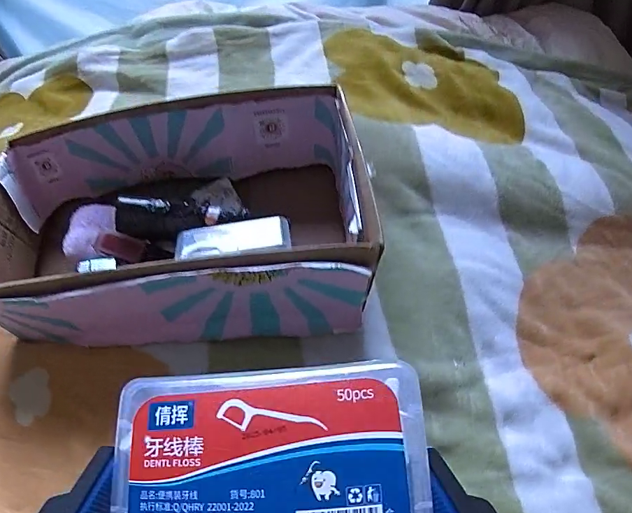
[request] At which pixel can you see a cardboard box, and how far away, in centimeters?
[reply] (195, 312), 29 cm
